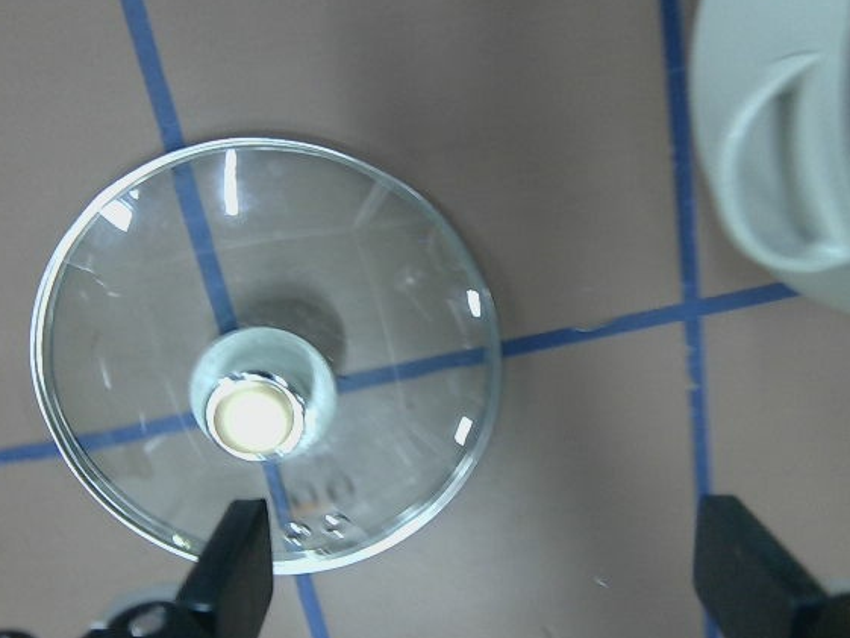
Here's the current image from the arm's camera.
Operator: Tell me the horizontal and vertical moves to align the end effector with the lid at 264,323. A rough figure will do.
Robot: 10 cm to the left / 1 cm up
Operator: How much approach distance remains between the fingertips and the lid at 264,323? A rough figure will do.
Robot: 20 cm
